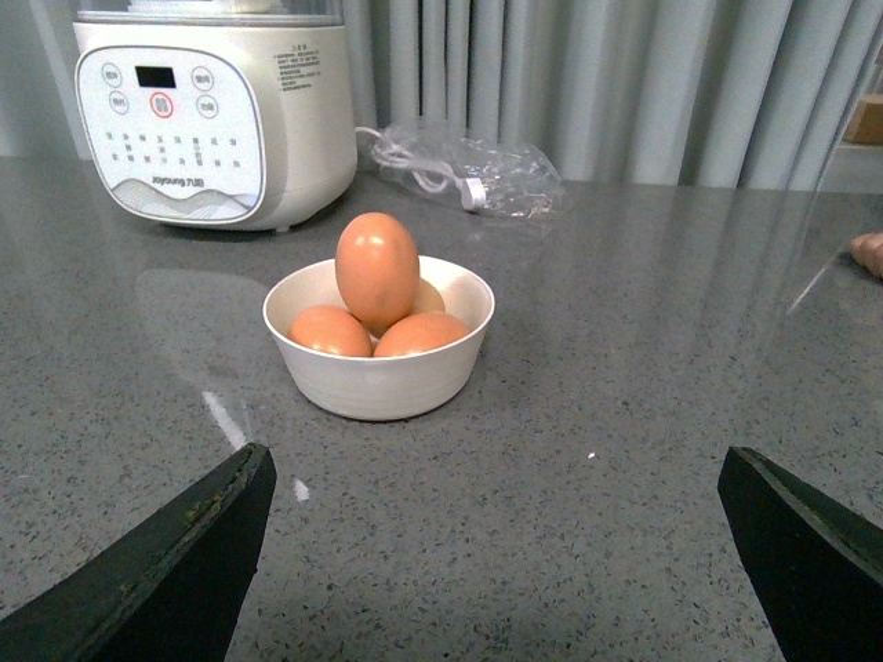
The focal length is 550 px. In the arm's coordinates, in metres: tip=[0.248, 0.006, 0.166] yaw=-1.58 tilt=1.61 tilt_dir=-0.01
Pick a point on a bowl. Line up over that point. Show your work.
Bowl: at (380, 386)
Where the gripper would land: below the image
Error right in the image ≈ -0.038 m
Error up in the image ≈ 0.133 m
Image right, in the arm's axes = (cos(yaw), sin(yaw)) = (cos(-1.58), sin(-1.58)) = (-0.009, -1.000)
Image up, in the arm's axes = (-sin(yaw), cos(yaw)) = (1.000, -0.009)
Move = error right * image right + error up * image up = -0.038 * (-0.009, -1.000) + 0.133 * (1.000, -0.009) = (0.133, 0.037) m
New position = tip + move = (0.248, 0.006) + (0.133, 0.037) = (0.381, 0.043) m
Distance to move = sqrt(0.133^2 + 0.037^2) = 0.138 m
Lined up already (within 0.02 m)? 0.138 >= 0.02, so no
